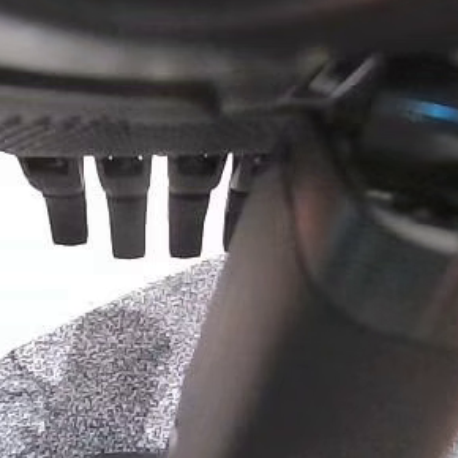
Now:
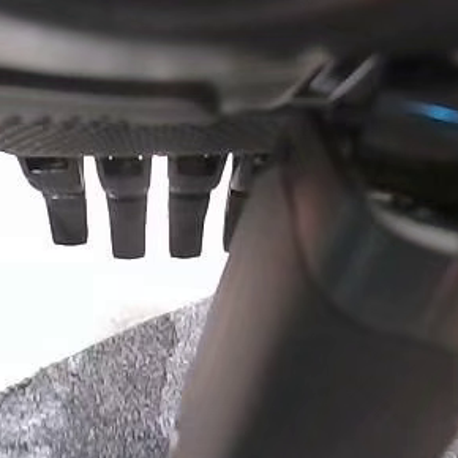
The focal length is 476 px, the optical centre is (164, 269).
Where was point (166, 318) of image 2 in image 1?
[115, 304]
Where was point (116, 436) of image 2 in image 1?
[68, 426]
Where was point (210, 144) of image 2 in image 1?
on the gripper
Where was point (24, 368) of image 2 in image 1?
out of view
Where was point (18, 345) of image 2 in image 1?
out of view
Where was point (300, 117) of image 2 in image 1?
on the gripper
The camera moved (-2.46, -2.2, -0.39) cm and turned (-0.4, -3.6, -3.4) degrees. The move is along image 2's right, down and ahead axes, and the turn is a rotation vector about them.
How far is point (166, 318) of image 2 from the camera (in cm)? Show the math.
Match in image 1: (115, 304)
Lens distortion: small
Without the rotation = (115, 304) rotated by (0.4, 3.6, 3.4) degrees = (143, 298)
Disparity in x = 143 - 166 = -23 px
Pixels from centre = 143 - 164 = -21 px
Depth = (focal length * move right - pixels from centre * move ahead) / disparity = (476 * (-2.46) - (-21) * (-0.39)) / (-23) = (-1170.96 - 8.19) / (-23) = -1179.15 / (-23) = 51.3 cm
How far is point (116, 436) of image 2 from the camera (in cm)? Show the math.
Match in image 1: (68, 426)
Lens distortion: small
Without the rotation = (68, 426) rotated by (0.4, 3.6, 3.4) degrees = (90, 416)
Disparity in x = 90 - 116 = -26 px
Pixels from centre = 90 - 164 = -74 px
Depth = (focal length * move right - pixels from centre * move ahead) / disparity = (476 * (-2.46) - (-74) * (-0.39)) / (-26) = (-1170.96 - 28.86) / (-26) = -1199.82 / (-26) = 46.1 cm
